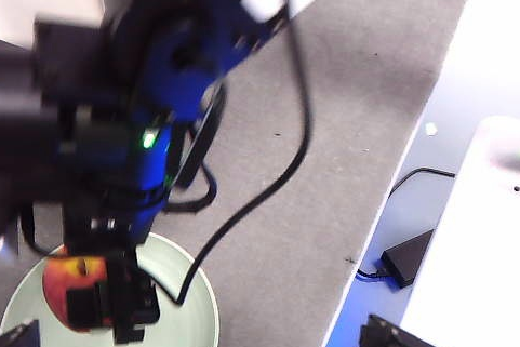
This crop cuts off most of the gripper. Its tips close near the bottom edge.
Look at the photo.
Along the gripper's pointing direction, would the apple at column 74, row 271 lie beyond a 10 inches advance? no
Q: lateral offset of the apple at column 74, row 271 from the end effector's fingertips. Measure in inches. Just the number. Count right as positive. -3.6
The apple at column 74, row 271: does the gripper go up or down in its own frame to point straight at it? down
